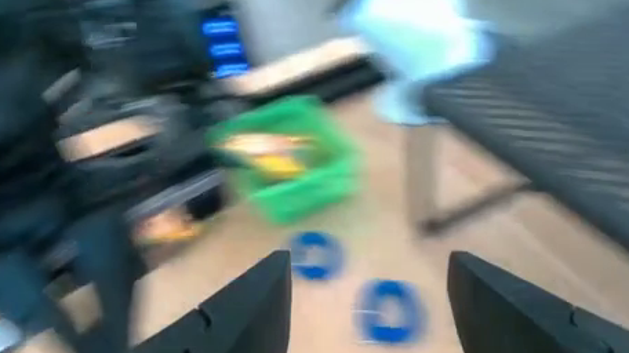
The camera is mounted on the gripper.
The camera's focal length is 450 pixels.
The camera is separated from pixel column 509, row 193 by 17.0 in.
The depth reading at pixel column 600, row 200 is 8.0 in.
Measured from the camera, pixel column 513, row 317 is 2.9 in away.
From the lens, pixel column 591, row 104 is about 10.4 in away.
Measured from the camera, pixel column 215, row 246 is 17.9 in away.
